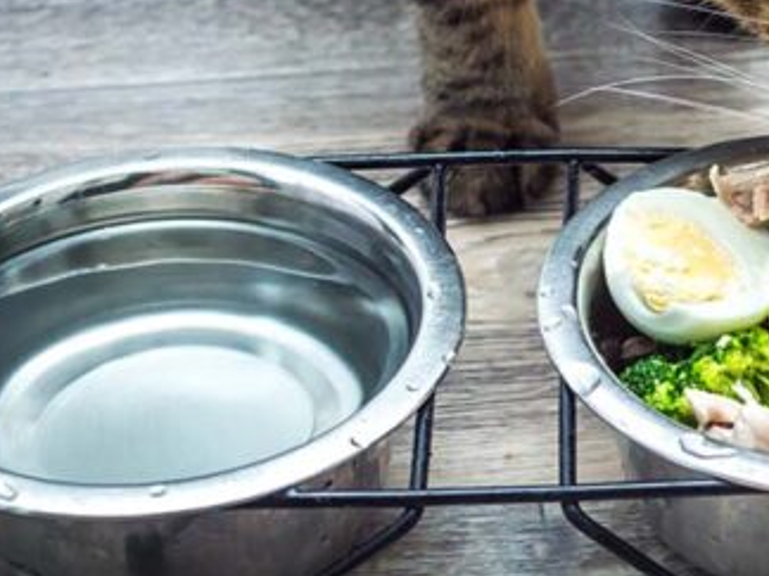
- Tell me the distance between point 668,86 and the metal bowl stand at 426,496. Answer in metres.
- 0.268 m
- If I'm looking through this camera, how far away is the metal bowl stand at 426,496? Answer in metres.
- 0.697 m
- Depth reading at the bowl of water at 157,373? Answer in metres.
- 0.776 m
- Identify whichever of point 395,131 and point 340,340 lies farther from the camera.
- Point 395,131
- Which is nearer to the camera, would you say: point 668,86 or the boiled egg half at 687,266?
- The boiled egg half at 687,266
- How far is point 264,356 from where the picture was taken? Answer in metres.
- 0.786 m
- For the log: distance between point 340,340 and the bowl of water at 157,373? Answer in metres.
- 0.046 m
- The boiled egg half at 687,266 from point 264,356, distance? Answer in metres.
- 0.113 m
